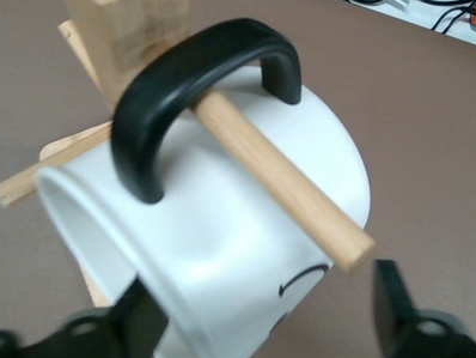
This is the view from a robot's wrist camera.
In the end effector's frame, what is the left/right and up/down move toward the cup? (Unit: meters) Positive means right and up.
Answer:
(-0.013, 0.027)
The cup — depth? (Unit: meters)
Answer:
0.130
